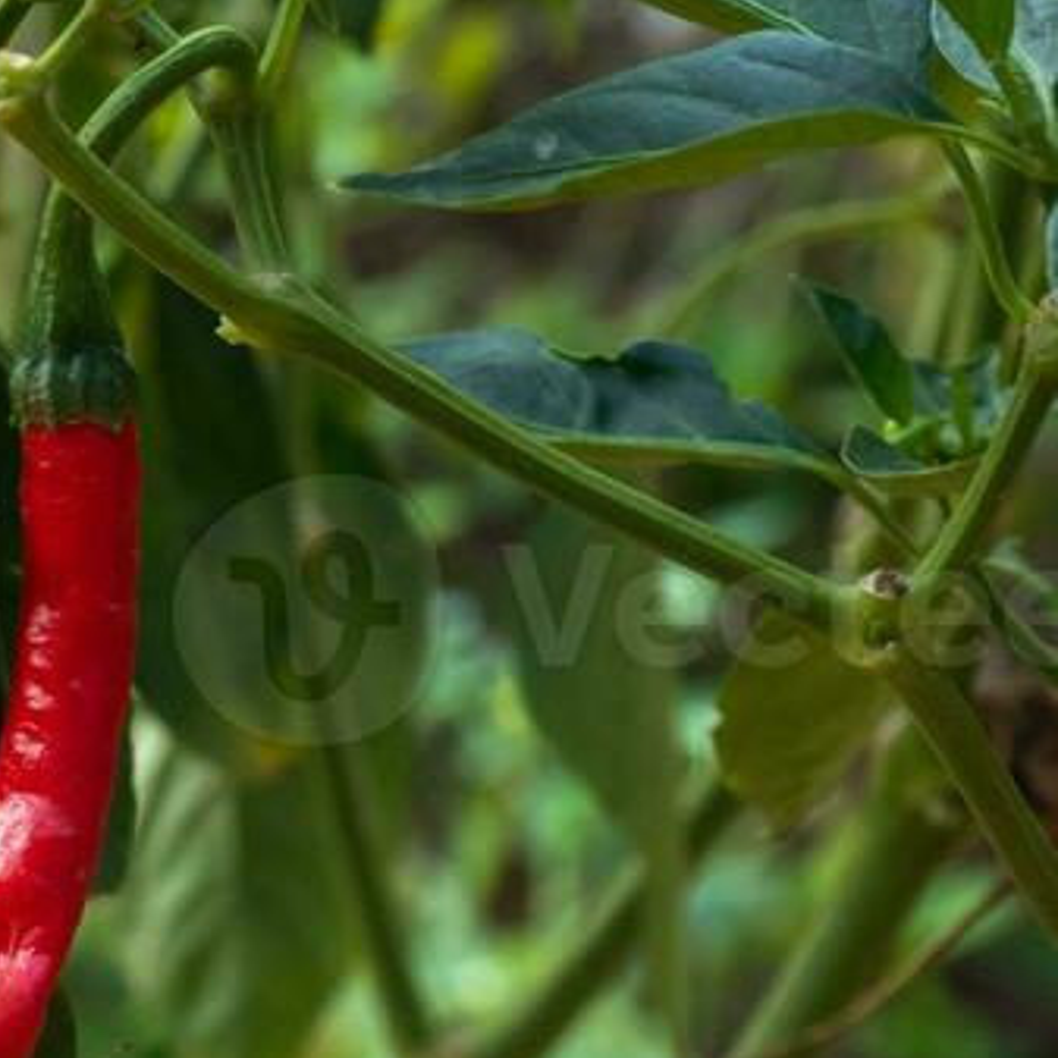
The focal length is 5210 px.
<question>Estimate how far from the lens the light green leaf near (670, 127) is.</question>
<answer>Approx. 0.483 metres</answer>
